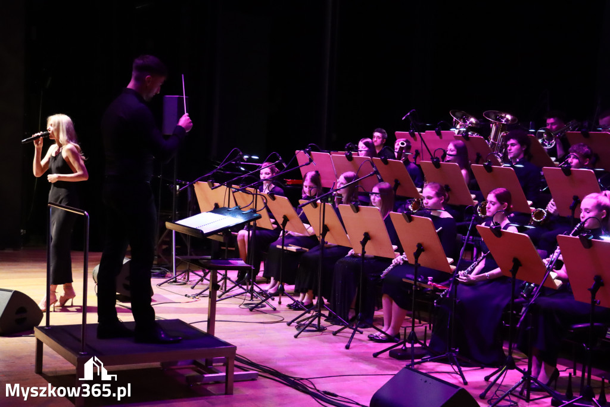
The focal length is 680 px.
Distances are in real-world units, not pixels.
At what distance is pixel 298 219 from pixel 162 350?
8.78 ft

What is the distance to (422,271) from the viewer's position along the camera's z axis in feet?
17.1

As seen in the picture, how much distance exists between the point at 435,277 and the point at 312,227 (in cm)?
123

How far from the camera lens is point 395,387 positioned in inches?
127

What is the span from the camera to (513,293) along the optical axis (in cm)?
397

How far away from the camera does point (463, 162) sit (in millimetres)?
6531

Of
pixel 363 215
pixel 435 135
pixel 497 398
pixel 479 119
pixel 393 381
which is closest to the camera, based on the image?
pixel 393 381

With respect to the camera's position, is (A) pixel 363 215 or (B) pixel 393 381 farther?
(A) pixel 363 215

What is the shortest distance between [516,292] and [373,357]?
1.08 metres

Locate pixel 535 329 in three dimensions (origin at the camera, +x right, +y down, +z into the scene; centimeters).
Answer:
(142, 77, 418)

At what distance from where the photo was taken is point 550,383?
13.8 ft

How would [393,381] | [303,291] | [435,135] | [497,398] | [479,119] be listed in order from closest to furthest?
1. [393,381]
2. [497,398]
3. [303,291]
4. [435,135]
5. [479,119]

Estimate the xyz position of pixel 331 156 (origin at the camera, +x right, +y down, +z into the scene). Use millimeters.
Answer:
(274, -483, 7000)

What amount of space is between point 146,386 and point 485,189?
3324 millimetres

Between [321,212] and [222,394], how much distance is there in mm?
2135

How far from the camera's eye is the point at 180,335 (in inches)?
156

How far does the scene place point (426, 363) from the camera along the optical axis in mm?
4703

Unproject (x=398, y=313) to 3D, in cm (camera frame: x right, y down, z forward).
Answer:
(72, 83, 517)

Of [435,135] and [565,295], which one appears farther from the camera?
[435,135]

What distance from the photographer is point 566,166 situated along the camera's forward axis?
208 inches

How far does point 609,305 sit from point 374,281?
2200mm

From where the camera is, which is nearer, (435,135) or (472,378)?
(472,378)

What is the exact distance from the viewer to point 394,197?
6113 mm
